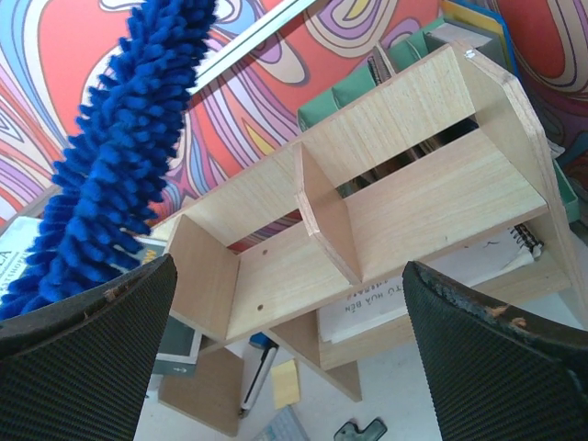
### Relative to my gripper, is the spiral notebook at (511, 250) on the left or the right?
[a] right
[b] left
a

### Relative to my gripper, is the shelf board at (466, 181) on the left or the right?
[a] right
[b] left
a

### Relative to my gripper, is the bookshelf at (489, 183) on the left or the right?
[a] right
[b] left
a

### Relative to my gripper, is the blue fluffy duster on the left or the right?
[a] left
[b] right
a

### how far is the blue fluffy duster in front of gripper along the direction its pointing
[a] 185mm
[b] 19mm
[c] 87mm
[d] 41mm
c

### Quick check: fingertips to the shelf board at (466, 181), along the approach axis, how far?
[a] 198mm
[b] 1964mm
[c] 915mm
[d] 426mm
a

